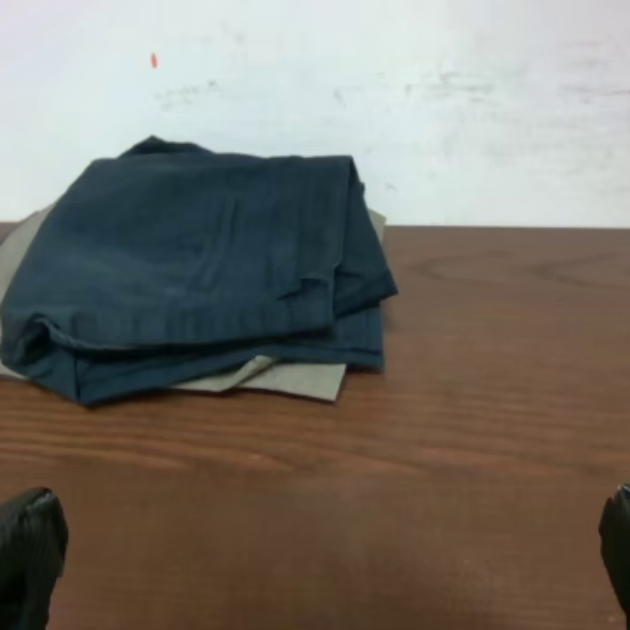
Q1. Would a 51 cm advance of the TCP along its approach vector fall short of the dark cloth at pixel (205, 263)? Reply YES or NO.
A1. NO

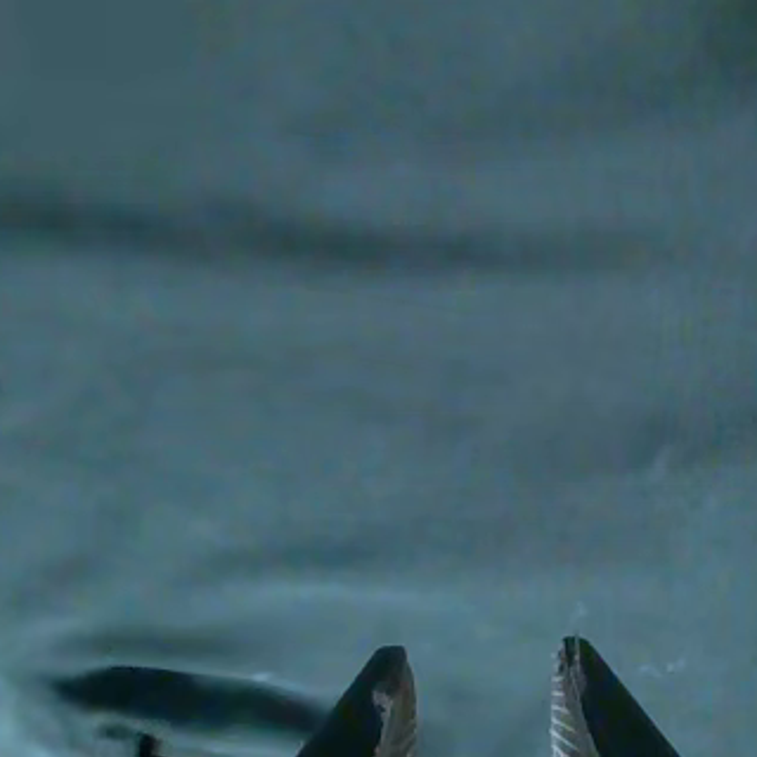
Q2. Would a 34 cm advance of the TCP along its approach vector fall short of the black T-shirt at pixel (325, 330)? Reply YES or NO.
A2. NO

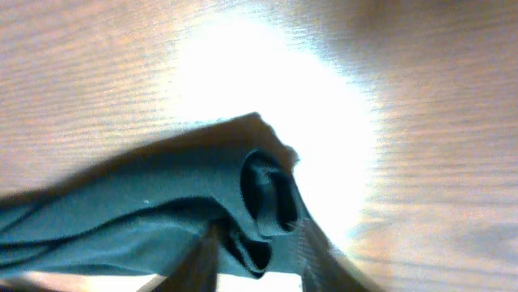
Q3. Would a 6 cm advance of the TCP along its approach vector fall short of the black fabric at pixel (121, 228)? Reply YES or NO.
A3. YES

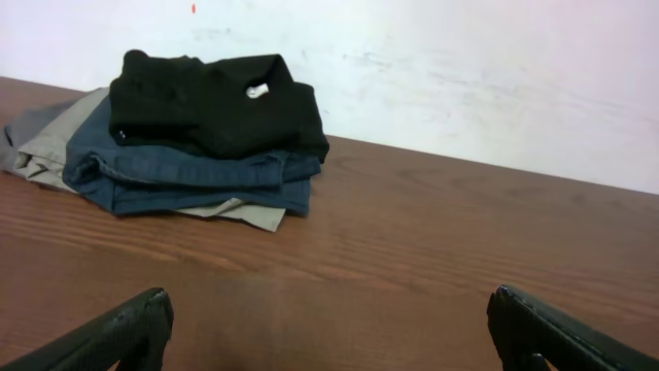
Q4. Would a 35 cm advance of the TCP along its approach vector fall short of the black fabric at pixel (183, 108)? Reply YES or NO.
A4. NO

